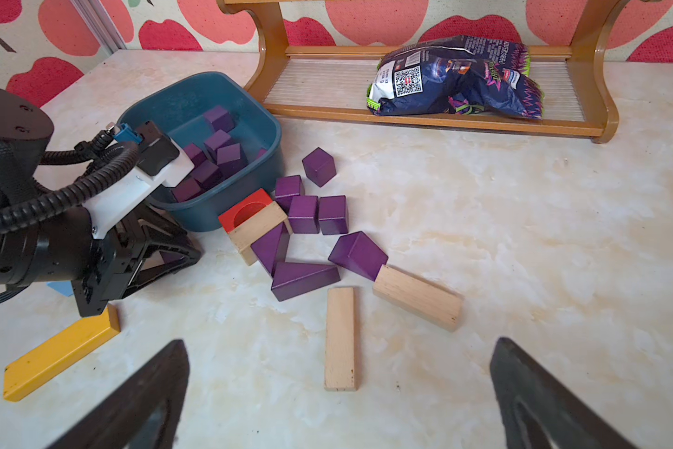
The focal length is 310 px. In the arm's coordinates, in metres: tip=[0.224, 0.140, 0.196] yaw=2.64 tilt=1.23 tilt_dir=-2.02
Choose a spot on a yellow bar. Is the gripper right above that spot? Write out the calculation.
Yellow bar: pixel (54, 357)
Spot straight below the gripper: (373, 442)
Gap right in the image ≈ -0.286 m
Gap up in the image ≈ 0.056 m
Image right, in the arm's axes = (cos(yaw), sin(yaw)) = (cos(2.64), sin(2.64)) = (-0.877, 0.481)
Image up, in the arm's axes = (-sin(yaw), cos(yaw)) = (-0.481, -0.877)
Move = gap right × image right + gap up × image up = -0.286 × (-0.877, 0.481) + 0.056 × (-0.481, -0.877) = (0.224, -0.187) m
Goal = tip + move = (0.224, 0.140) + (0.224, -0.187) = (0.448, -0.047) m
Length of the move = √(0.224² + (-0.187)²) = 0.292 m
Lined up (within 0.02 m)? 0.292 ≥ 0.02, so no
